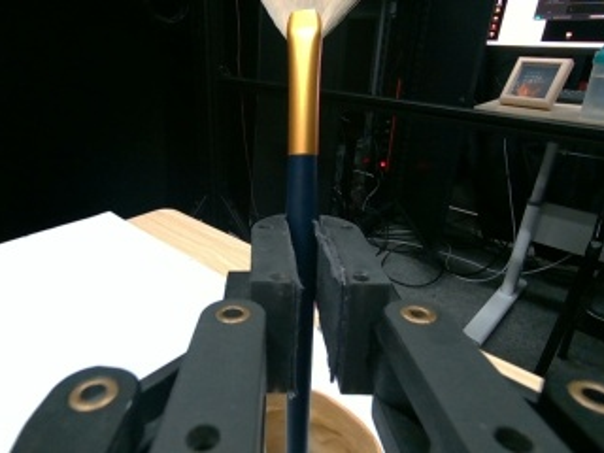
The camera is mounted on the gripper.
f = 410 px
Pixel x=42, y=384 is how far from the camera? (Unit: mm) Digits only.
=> 305
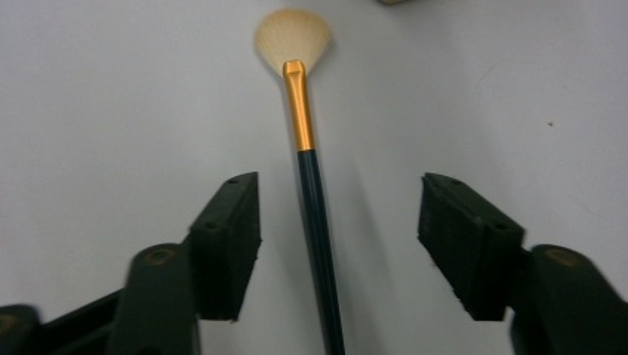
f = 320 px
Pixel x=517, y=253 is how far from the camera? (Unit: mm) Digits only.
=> 69
